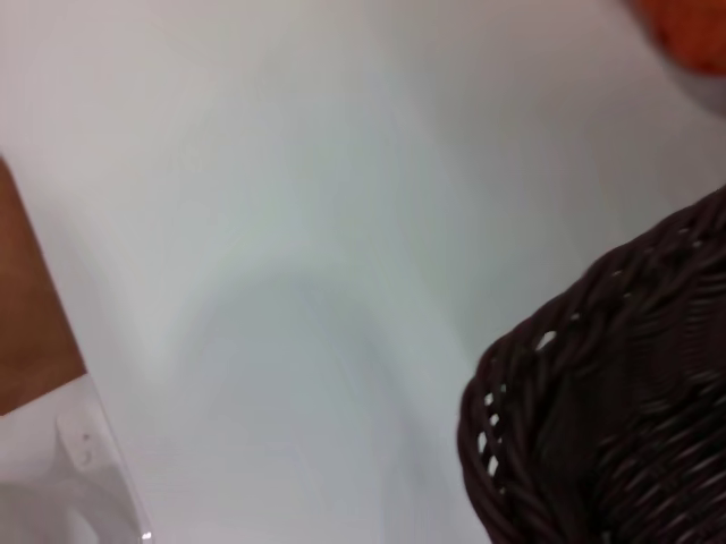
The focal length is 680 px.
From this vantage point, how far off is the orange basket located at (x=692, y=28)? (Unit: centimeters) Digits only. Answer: 25.4
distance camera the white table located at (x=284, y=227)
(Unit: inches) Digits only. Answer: 11.4
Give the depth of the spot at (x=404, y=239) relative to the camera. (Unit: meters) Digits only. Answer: 0.283
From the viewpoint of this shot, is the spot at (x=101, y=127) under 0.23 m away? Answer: No.
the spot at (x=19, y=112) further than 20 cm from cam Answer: Yes.
